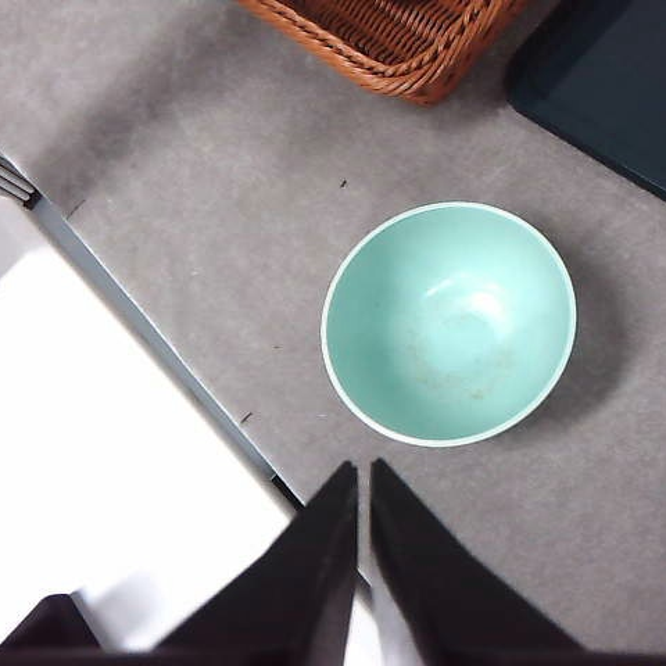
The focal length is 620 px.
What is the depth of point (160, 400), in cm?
39.2
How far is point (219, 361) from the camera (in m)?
0.389
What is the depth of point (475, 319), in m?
0.344
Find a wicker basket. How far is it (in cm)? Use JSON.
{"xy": [412, 40], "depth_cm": 40.5}
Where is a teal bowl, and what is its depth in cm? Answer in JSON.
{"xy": [450, 311], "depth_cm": 34.8}
